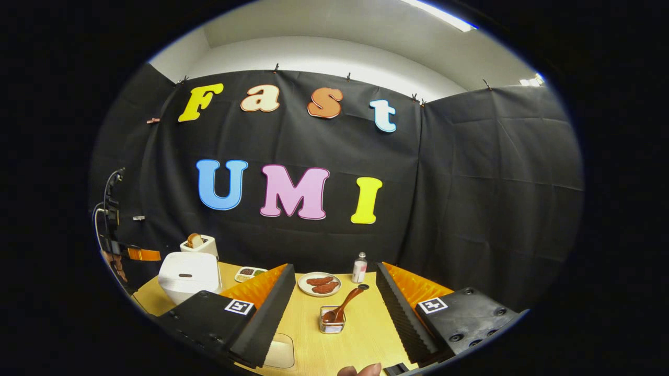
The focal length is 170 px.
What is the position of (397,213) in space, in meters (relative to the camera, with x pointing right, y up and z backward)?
(0.387, -0.161, -1.012)

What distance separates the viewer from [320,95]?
891mm

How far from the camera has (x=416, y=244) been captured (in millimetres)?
948

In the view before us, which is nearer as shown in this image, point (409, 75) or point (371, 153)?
point (371, 153)

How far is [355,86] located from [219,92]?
0.93 meters

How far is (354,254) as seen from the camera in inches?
37.19

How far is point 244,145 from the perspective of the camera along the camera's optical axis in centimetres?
79.2

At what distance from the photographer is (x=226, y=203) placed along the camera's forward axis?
778mm

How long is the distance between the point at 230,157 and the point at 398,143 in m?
1.04

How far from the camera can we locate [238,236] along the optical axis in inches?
31.72

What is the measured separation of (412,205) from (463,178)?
41.2 cm

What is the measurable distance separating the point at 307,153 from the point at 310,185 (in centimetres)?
19.4

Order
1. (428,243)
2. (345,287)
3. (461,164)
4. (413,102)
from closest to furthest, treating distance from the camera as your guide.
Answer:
(345,287) < (461,164) < (428,243) < (413,102)

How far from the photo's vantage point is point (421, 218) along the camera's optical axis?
0.98 meters

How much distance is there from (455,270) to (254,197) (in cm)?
119.1

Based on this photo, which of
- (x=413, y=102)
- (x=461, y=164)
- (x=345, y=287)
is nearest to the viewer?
(x=345, y=287)

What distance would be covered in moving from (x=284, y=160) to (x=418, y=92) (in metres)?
1.37

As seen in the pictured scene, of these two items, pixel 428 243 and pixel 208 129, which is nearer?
pixel 208 129

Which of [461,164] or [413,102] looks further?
[413,102]

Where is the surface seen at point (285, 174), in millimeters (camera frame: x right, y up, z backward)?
(-273, 105, -857)

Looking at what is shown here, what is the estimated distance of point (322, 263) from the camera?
90.8cm

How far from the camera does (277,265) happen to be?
86.0cm

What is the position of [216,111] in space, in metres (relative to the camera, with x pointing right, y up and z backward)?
(-0.716, 0.542, -0.694)
